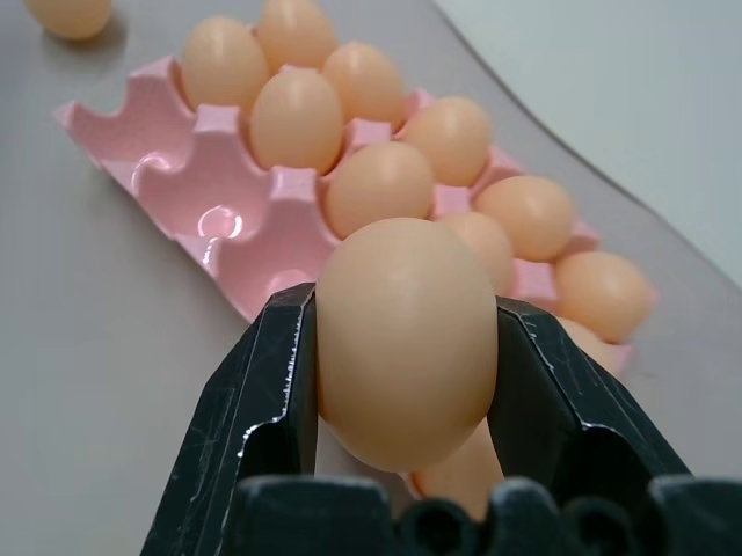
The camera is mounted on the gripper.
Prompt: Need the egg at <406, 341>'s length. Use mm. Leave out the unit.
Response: 50

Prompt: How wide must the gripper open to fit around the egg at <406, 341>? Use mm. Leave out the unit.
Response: 33

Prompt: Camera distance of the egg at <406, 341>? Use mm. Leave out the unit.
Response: 79

